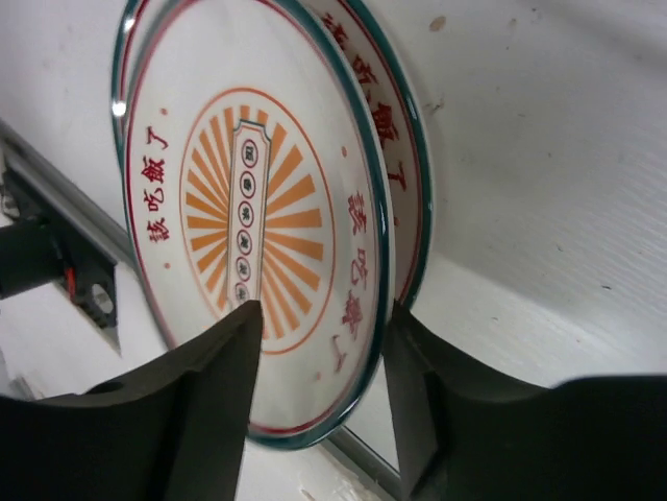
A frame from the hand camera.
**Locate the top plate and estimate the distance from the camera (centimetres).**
[261, 189], 18 centimeters

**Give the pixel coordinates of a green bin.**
I'd need a view that shows the green bin, and this one doesn't.

